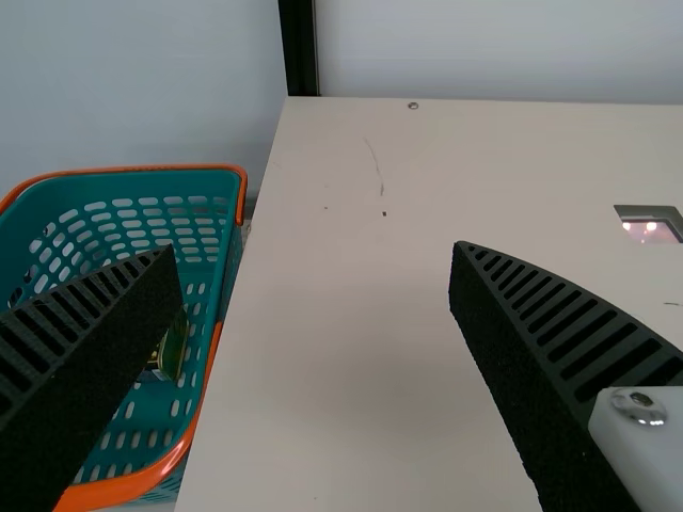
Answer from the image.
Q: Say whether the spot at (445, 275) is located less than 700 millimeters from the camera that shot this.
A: Yes.
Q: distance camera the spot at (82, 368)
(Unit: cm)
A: 8.4 centimeters.
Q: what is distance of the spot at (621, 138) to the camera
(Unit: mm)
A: 496 millimeters.
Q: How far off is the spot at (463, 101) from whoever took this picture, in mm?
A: 552 millimeters.
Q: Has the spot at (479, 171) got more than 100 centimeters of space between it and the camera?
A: No.
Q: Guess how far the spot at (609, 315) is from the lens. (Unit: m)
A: 0.084 meters.
